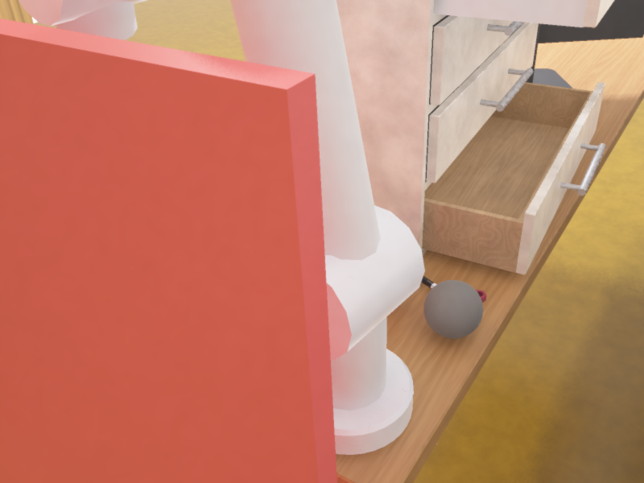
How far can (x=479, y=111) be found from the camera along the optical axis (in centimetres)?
90.9

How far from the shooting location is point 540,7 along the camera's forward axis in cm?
64.3

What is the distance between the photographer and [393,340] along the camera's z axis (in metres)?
0.742

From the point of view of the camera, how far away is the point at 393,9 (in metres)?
0.702

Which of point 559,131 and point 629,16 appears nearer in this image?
point 559,131

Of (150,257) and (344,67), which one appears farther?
(344,67)

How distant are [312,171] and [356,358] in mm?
326

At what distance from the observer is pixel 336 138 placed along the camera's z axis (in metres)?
0.482

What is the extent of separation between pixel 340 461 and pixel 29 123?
41.0cm

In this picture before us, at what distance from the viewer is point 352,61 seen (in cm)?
75.9

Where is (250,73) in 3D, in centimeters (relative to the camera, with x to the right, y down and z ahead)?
(-3.0, -7.0, 26.7)

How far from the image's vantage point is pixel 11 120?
37.5 centimetres

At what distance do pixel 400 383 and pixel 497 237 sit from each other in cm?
26.4

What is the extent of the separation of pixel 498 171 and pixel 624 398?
0.962 m

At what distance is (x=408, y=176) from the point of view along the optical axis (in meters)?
0.803

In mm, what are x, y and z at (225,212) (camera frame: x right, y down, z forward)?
(-46, -14, 308)

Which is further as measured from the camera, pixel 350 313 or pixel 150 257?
pixel 350 313
